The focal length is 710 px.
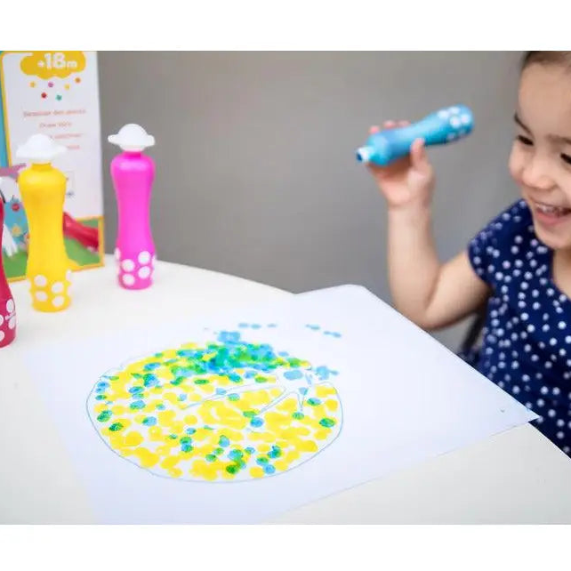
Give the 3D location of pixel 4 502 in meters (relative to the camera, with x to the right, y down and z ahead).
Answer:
(-0.16, 0.12, 0.40)

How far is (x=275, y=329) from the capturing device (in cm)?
60

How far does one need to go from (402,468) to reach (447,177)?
2.19 feet

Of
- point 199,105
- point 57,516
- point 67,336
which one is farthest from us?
point 199,105

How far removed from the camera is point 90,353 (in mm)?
552

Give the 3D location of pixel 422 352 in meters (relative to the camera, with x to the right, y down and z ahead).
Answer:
(0.11, 0.05, 0.57)

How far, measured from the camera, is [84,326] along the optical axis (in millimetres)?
595

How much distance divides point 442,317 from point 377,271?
252mm

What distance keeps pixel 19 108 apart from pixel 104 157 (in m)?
0.22

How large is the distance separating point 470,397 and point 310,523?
17cm

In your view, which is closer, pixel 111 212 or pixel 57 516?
pixel 57 516

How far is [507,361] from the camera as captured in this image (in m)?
0.73

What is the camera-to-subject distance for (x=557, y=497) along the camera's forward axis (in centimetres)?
42

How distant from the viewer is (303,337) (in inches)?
23.2

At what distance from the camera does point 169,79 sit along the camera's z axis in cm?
81

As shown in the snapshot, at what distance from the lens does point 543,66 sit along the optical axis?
23.3 inches

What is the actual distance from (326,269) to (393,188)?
26 centimetres

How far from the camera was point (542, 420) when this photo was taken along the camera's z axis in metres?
0.68

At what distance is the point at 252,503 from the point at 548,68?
431mm

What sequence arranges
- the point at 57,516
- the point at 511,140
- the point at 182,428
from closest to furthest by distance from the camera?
the point at 57,516, the point at 182,428, the point at 511,140

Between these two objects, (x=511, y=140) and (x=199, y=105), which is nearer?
(x=199, y=105)

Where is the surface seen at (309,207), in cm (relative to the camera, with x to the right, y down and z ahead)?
(3, -11, 96)

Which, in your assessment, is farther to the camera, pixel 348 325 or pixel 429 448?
pixel 348 325
